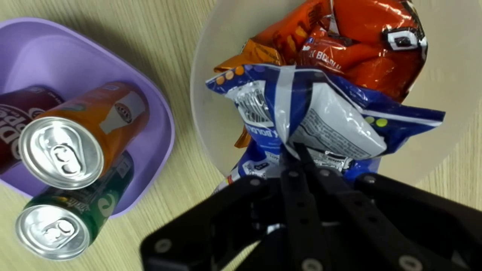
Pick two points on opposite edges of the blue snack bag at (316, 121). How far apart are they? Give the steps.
Real span ≈ 10.1 cm
Edges: (244, 123), (443, 118)
Apparent span = √((443 - 244)² + (123 - 118)²) = 199 px
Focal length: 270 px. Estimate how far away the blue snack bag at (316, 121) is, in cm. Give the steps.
Depth = focal length · real span / apparent span = 270 · 10.1 / 199 = 13.7 cm
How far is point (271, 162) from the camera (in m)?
0.163
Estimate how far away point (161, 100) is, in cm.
27.5
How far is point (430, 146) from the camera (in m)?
0.216
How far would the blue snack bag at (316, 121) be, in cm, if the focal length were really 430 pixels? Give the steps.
Depth = focal length · real span / apparent span = 430 · 10.1 / 199 = 21.8 cm
